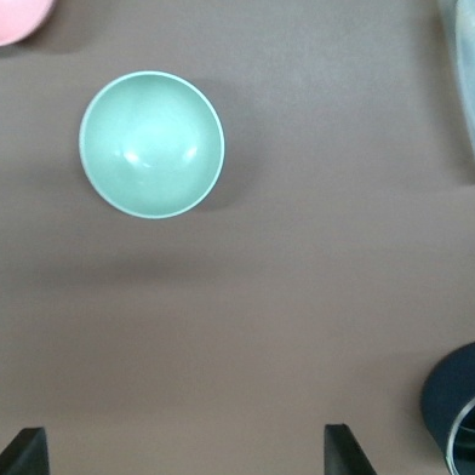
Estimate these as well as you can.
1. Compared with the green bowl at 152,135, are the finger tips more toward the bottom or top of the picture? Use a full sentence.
The finger tips are nearer the bottom of the picture than the green bowl at 152,135.
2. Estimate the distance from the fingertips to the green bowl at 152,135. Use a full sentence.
The gap between the jaw tips and the green bowl at 152,135 is about 37 centimeters.
